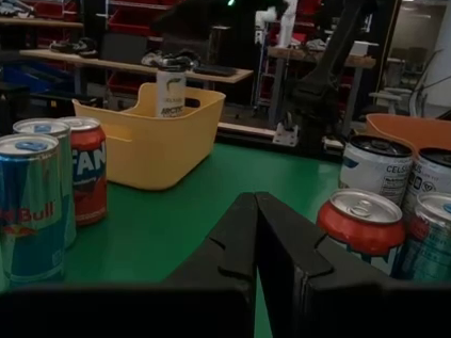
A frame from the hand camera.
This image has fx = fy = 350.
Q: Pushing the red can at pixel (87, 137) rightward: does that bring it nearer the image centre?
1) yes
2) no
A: 1)
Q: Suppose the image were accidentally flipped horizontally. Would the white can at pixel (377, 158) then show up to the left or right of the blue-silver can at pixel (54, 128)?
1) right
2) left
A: 2)
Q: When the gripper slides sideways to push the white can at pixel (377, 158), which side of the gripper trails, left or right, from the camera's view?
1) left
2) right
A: 1)
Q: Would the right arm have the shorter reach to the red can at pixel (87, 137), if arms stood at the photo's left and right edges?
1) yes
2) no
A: 2)
